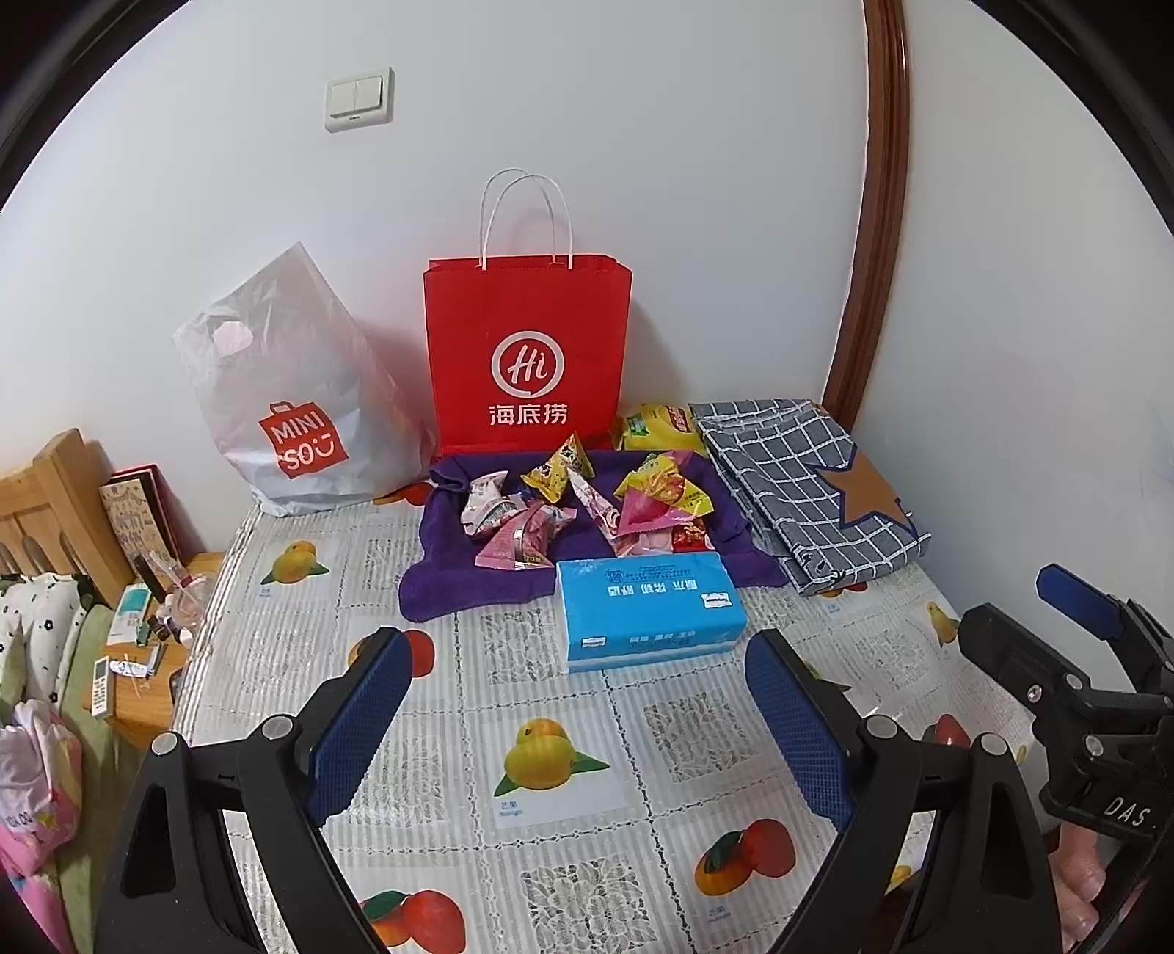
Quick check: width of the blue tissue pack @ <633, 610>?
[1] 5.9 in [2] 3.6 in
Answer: [2]
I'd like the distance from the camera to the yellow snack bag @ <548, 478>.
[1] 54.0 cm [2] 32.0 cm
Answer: [1]
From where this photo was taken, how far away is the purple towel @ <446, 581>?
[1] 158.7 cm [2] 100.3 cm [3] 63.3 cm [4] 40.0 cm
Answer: [4]
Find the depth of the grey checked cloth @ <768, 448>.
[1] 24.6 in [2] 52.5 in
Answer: [1]
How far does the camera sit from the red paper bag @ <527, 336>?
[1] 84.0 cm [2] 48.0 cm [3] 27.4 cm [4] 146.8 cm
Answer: [2]
